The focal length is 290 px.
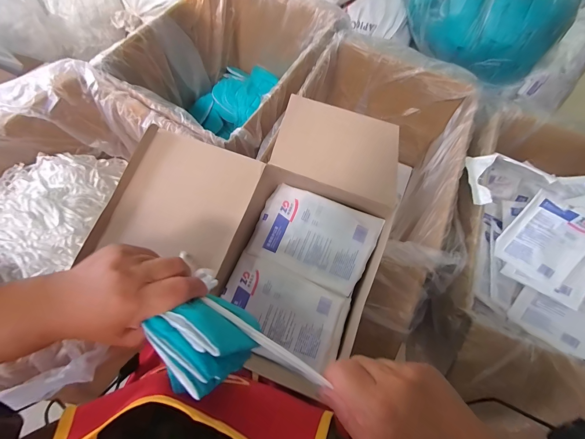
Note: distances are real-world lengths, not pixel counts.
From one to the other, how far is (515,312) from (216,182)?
2.095ft

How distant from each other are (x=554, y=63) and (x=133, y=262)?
5.566 ft

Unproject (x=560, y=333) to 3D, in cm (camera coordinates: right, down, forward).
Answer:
(50.5, 21.4, 54.5)

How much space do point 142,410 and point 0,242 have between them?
0.655 m

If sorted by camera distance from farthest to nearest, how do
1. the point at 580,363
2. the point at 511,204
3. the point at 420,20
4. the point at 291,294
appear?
the point at 420,20, the point at 511,204, the point at 580,363, the point at 291,294

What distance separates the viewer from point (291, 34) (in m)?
0.988

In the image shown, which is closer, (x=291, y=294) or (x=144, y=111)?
(x=291, y=294)

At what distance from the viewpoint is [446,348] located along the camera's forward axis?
1.866ft

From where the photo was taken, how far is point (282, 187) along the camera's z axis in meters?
0.488

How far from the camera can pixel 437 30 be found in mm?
1120

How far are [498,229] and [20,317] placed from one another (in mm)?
775

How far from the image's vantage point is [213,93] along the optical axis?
105.6 cm

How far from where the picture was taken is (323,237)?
0.459 m

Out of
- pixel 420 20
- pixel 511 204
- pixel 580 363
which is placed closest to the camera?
pixel 580 363

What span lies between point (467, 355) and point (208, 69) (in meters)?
1.200

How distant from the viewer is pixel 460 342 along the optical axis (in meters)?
0.538

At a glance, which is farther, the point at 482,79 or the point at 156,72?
the point at 482,79

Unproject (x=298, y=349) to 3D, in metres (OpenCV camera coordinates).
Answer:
(0.009, 0.187, 0.415)

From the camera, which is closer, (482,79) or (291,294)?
(291,294)

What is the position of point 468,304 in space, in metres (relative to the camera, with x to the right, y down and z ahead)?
(0.331, 0.159, 0.544)

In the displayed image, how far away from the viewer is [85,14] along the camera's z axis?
4.422ft

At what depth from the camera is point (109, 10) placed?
1379 mm

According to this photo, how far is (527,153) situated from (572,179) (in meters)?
0.151
